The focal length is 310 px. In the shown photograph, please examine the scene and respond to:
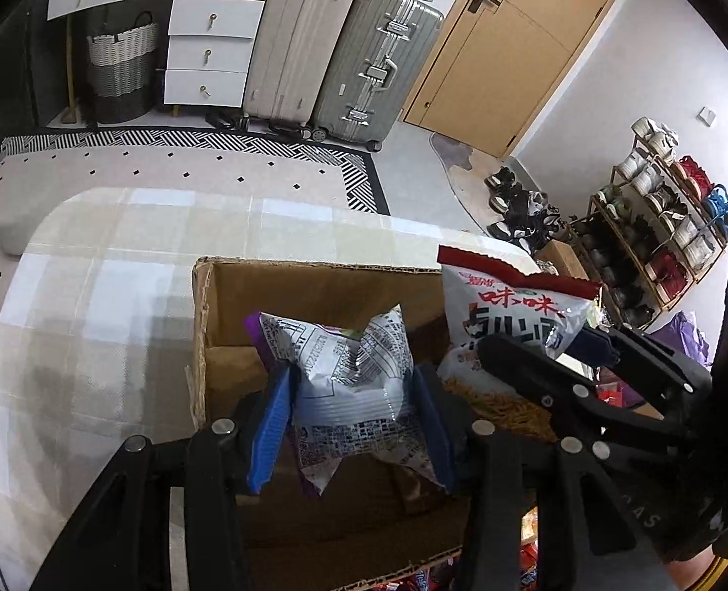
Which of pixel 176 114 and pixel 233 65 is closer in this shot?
pixel 233 65

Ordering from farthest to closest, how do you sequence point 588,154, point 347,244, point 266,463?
1. point 588,154
2. point 347,244
3. point 266,463

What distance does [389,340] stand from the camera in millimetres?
121

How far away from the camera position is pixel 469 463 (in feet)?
0.22

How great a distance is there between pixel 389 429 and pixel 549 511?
0.07 metres

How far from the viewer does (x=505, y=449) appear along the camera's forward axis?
6.5cm

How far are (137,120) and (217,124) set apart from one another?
43.9cm

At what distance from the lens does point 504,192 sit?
165.1cm

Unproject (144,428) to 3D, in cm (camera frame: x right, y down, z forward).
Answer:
(-16.8, 10.4, 17.7)

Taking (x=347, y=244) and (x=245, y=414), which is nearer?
(x=245, y=414)

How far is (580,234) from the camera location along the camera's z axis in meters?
1.40

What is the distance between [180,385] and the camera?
0.678ft

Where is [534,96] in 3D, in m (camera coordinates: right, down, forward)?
(1.283, -1.467, 1.672)

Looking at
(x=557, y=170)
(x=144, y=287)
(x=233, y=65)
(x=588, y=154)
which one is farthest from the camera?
(x=557, y=170)

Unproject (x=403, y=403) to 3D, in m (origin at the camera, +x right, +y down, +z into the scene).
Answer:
(0.014, 0.039, 0.106)

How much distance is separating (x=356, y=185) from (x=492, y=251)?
98.0 centimetres

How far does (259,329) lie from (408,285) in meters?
0.11

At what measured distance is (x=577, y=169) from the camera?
5.260ft

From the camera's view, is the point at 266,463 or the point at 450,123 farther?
the point at 450,123

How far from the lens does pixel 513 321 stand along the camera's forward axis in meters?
0.13

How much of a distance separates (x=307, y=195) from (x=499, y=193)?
1181 mm

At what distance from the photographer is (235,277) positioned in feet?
0.55

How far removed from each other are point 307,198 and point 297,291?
101.5 centimetres
